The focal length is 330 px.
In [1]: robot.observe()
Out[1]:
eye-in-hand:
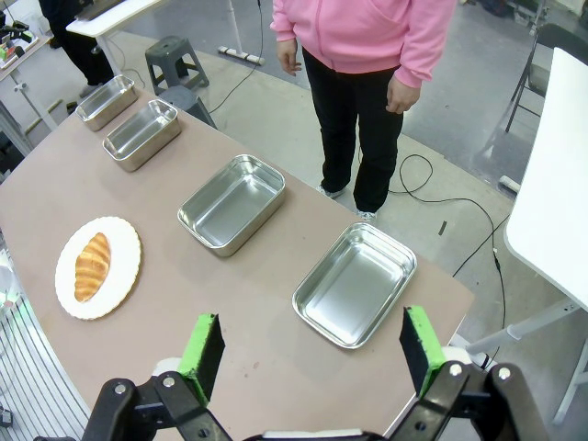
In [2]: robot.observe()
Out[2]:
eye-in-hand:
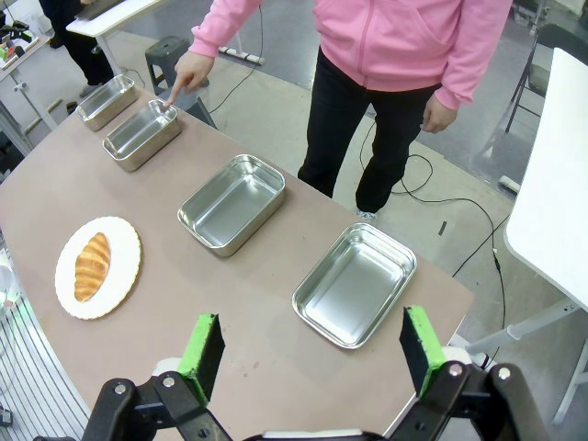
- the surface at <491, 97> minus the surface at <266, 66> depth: -0.37m
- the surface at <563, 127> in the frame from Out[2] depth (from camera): 0.71m
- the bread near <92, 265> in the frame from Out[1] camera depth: 0.55m
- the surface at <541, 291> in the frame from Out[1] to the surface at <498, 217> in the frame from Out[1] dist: 0.47m
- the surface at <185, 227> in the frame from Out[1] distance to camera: 0.62m
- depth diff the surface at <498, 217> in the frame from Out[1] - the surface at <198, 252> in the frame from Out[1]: 0.96m
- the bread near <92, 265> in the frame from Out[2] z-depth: 0.55m
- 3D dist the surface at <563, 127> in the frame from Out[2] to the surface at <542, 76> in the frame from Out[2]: 1.34m
